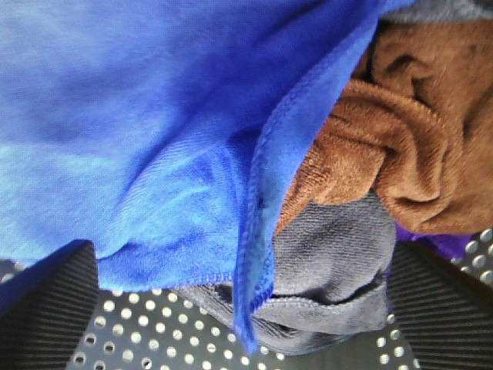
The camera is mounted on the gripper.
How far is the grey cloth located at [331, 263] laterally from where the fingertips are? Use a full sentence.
Centering the tool tip on the grey cloth located at [331, 263] calls for a sideways translation of 0.044 m to the right.
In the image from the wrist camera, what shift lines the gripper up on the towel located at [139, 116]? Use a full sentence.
For the TCP to aim directly at the towel located at [139, 116], the required in-plane correction is 0.043 m to the left and 0.037 m up.
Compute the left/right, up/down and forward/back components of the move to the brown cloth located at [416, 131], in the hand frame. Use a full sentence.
To bring the fingertips to the brown cloth located at [416, 131], the gripper must move 0.078 m to the right, 0.027 m up and 0.065 m forward.
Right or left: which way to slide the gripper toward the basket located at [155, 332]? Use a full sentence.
From the hand's current position, the basket located at [155, 332] is to the left.
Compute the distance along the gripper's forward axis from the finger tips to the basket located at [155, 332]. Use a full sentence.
The remaining forward travel before the fingers are even with the basket located at [155, 332] is 0.067 m.
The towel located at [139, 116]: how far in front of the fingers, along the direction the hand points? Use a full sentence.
Moving straight along its axis, the tool tip reaches the level of the towel located at [139, 116] after 0.054 m.
